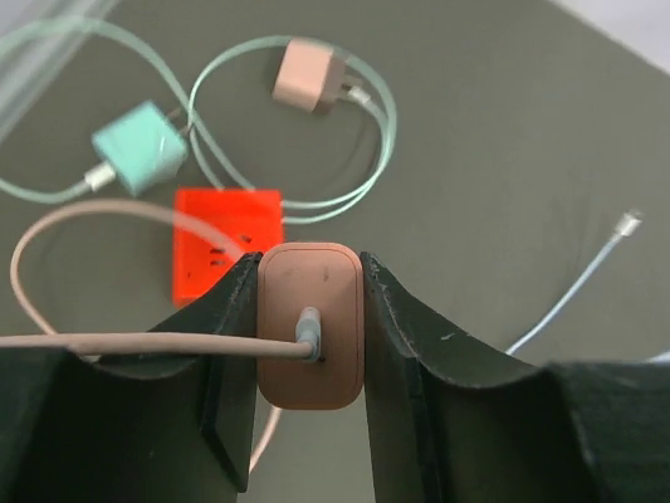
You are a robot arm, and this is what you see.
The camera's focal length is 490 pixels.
**How wide is the plug at 140,145, for grasping purposes (mm)? Roughly is fine.**
50 mm.

**How far does the plug at 140,145 lie from the point of view of this shot (mm)? Roughly is fine.**
298 mm.

